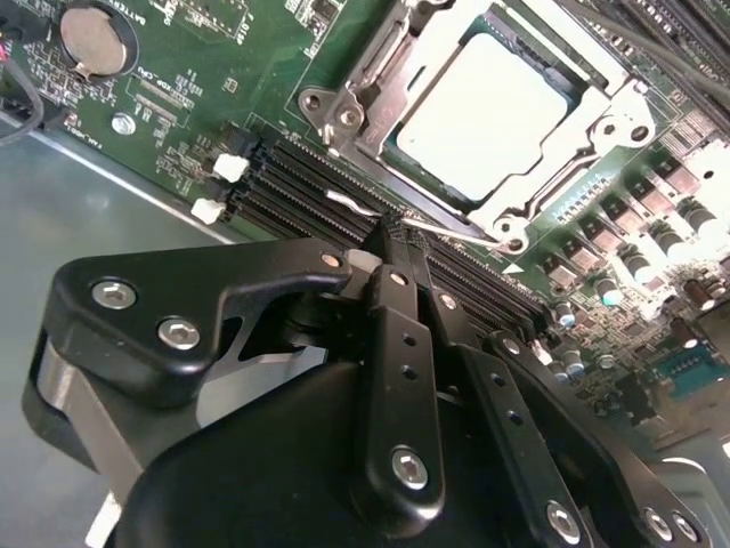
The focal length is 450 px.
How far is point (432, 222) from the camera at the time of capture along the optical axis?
17.6 centimetres

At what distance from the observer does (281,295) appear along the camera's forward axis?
0.098m

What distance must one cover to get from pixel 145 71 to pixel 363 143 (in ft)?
0.251

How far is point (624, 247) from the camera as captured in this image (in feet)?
0.577

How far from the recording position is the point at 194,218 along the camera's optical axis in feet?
0.578

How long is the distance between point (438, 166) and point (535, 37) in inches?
1.85

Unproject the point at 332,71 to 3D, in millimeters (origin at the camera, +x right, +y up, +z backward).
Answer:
(-10, 65, -145)

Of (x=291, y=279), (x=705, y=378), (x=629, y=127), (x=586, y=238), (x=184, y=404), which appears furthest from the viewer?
(x=705, y=378)

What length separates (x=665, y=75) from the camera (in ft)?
0.451

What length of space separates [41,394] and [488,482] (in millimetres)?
76

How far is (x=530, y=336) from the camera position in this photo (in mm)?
195

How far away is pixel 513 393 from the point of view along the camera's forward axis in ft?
0.301

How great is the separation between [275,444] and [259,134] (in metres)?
0.122

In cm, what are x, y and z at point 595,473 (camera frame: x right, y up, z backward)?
(4.6, -4.0, -8.8)

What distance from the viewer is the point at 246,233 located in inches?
7.27

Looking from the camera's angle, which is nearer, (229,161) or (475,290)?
(229,161)

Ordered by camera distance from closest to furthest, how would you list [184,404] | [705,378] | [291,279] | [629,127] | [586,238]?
[184,404] < [291,279] < [629,127] < [586,238] < [705,378]

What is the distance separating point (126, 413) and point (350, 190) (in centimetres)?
11.7

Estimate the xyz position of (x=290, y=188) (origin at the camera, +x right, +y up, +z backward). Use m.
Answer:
(-0.027, 0.030, -0.166)

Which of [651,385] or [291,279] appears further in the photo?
[651,385]

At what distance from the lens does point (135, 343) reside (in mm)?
65

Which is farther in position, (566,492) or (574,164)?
(574,164)

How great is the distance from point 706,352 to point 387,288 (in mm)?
174
